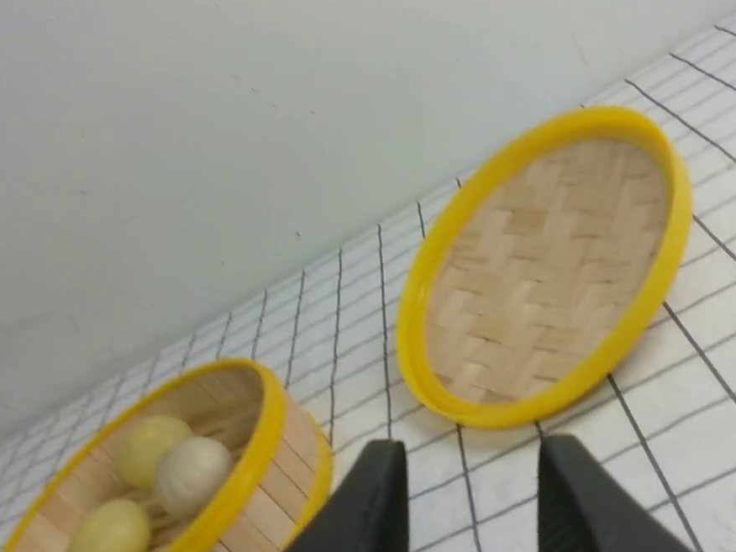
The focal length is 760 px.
1. Compute the depth of the surface at <699, 133> in camera coordinates.
a) 0.28 m
b) 0.56 m
c) 1.09 m
b
2. How far away from the viewer does the surface at <405, 59> sit?
a) 1.45 m
b) 2.90 m
c) 0.37 m
d) 0.73 m
d
3. Not the pixel distance, the real one: how far is the surface at <559, 108> from the surface at <62, 205>?
a) 0.25 m
b) 0.51 m
c) 0.12 m
b
4. what depth is the surface at <559, 108> at
a) 0.34 m
b) 0.16 m
c) 0.75 m
d) 1.66 m
c
5. how far between the surface at <631, 20> and the surface at <699, 133>
a) 0.21 m
b) 0.14 m
a
